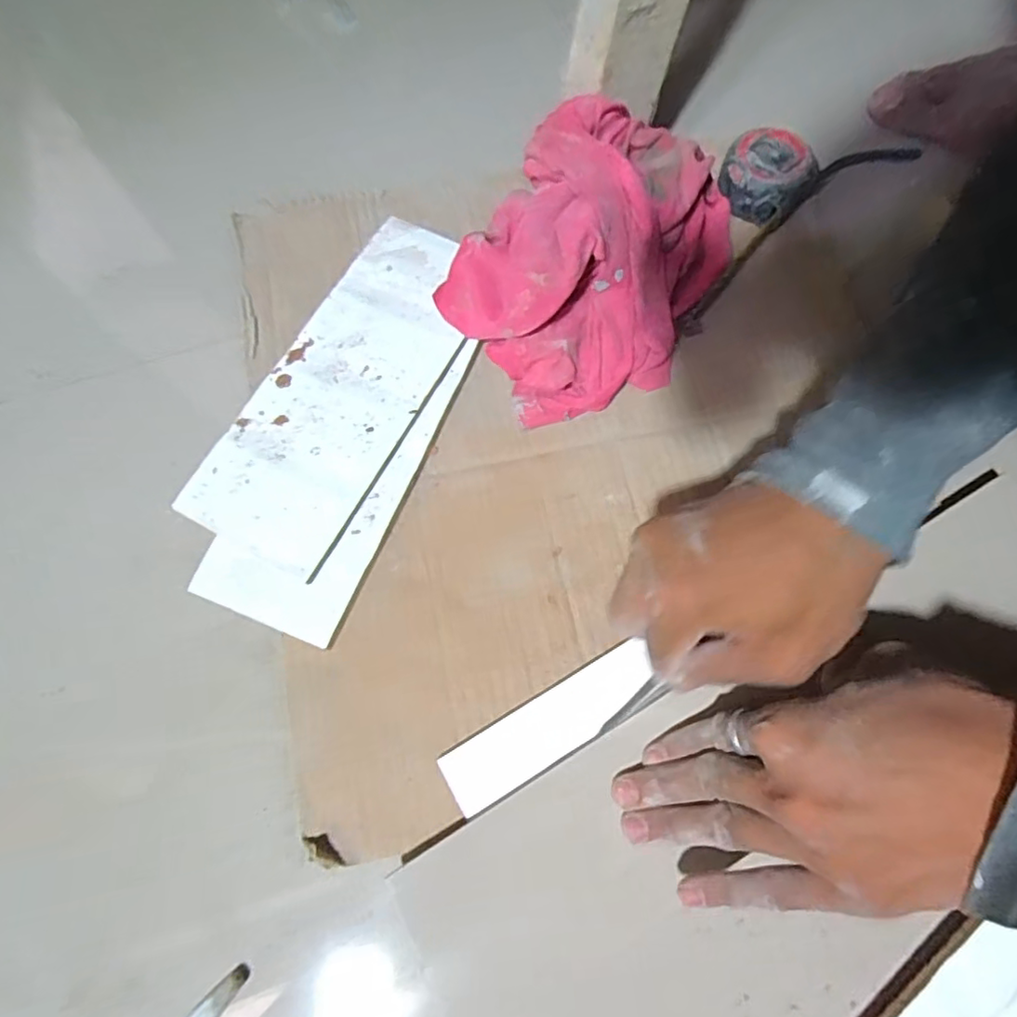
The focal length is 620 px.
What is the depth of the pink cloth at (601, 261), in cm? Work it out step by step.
Opposite edges: (677, 136), (524, 427)
Actual size ≈ 20.4 cm
Apparent size = √((677 - 524)² + (427 - 136)²) = 329 px
Depth = focal length × actual size / apparent size = 620 × 20.4 / 329 = 38.4 cm
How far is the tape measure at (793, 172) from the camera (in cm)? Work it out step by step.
Opposite edges: (749, 223), (917, 148)
Actual size ≈ 13.3 cm
Apparent size = √((917 - 749)² + (223 - 148)²) = 184 px
Depth = focal length × actual size / apparent size = 620 × 13.3 / 184 = 44.8 cm
